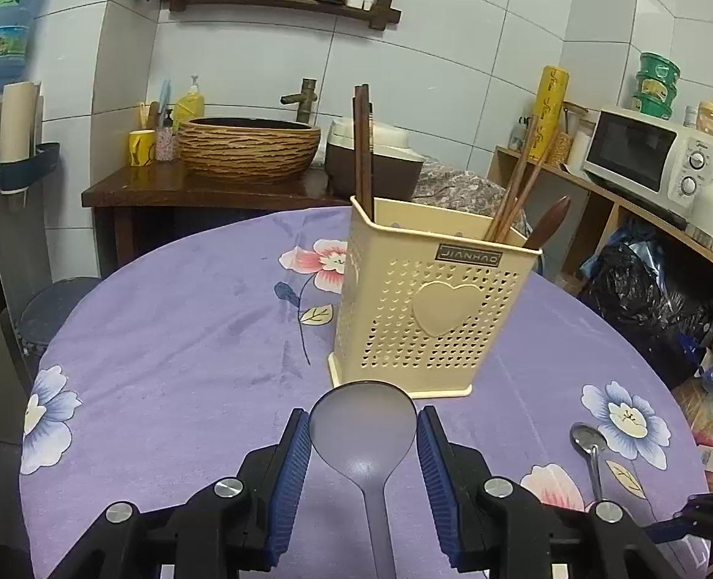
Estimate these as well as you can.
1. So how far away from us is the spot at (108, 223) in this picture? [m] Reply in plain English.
The range from the camera to the spot at (108, 223) is 0.853 m.
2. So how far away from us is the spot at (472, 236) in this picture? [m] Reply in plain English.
The range from the camera to the spot at (472, 236) is 0.323 m.
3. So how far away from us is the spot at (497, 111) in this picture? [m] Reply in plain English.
The range from the camera to the spot at (497, 111) is 1.270 m.
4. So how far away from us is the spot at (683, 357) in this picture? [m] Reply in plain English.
The range from the camera to the spot at (683, 357) is 0.568 m.
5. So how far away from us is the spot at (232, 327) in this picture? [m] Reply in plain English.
The range from the camera to the spot at (232, 327) is 0.360 m.
